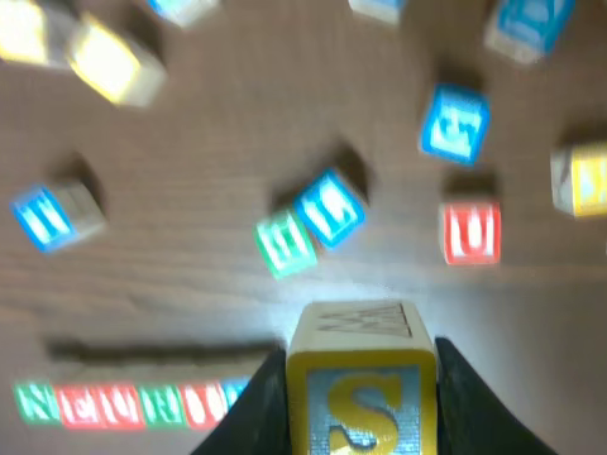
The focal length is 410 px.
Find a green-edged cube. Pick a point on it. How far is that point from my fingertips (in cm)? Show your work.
Where the fingertips would meet: pixel (347, 376), depth: about 9.5 cm
Green-edged cube: pixel (283, 238), depth: about 23.9 cm
Forward = object depth - fingertip depth = 23.9 - 9.5 = 14.4 cm
Right of the fingertips: about -3.7 cm
Down from the fingertips: about -2.7 cm
Total distance = sqrt(forward^2 + right^2 + down^2) = sqrt(14.4^2 + (-3.7)^2 + (-2.7)^2) = 15.1 cm
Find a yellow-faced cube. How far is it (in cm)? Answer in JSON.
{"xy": [593, 175], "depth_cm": 21.6}
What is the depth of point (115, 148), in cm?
26.9
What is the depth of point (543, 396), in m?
0.278
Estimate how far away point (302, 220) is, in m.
0.236
